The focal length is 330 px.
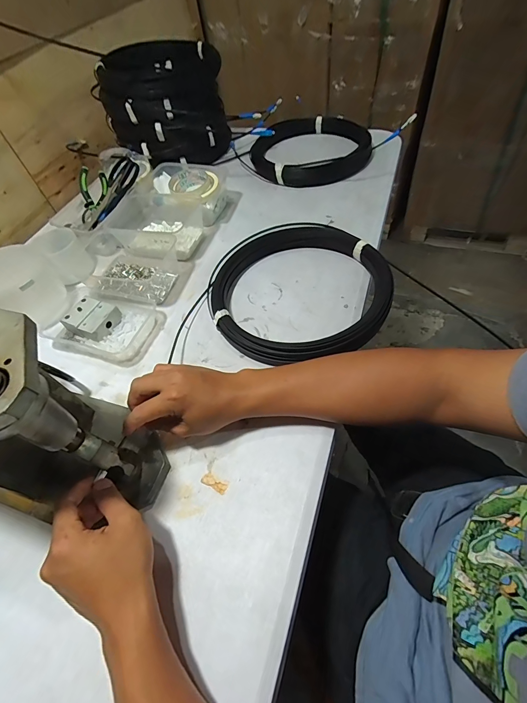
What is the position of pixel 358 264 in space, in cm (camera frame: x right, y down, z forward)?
(16.4, -15.0, 56.3)

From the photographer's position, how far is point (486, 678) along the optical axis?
0.766 ft

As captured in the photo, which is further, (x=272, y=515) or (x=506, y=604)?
(x=272, y=515)

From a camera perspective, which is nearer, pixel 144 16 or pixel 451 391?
pixel 451 391

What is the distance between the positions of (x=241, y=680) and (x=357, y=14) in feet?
5.448

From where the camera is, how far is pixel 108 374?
505 mm

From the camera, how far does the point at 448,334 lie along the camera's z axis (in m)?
1.290

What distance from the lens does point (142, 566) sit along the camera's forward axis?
0.292 m

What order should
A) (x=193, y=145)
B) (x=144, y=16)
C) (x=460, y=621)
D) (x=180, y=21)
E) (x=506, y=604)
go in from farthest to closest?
(x=180, y=21)
(x=144, y=16)
(x=193, y=145)
(x=460, y=621)
(x=506, y=604)

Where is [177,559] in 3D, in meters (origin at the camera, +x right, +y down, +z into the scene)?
(-0.092, 0.222, 0.349)

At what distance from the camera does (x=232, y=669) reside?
288mm

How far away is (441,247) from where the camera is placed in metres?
1.570

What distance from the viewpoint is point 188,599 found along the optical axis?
1.064ft

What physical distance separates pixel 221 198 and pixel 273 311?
33.1cm

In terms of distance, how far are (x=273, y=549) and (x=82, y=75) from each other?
113.1 centimetres

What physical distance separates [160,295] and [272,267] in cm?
20.6

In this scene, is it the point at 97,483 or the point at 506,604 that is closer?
the point at 506,604

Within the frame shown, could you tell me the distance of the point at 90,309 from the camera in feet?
1.801

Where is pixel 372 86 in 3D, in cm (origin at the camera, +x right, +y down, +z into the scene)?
(40.3, -97.9, 120.7)

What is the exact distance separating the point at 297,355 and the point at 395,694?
37.4 centimetres

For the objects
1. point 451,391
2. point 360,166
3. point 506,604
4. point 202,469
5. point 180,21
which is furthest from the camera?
point 180,21

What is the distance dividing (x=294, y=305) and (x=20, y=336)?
1.234ft

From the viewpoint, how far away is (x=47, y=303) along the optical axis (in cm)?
57.5
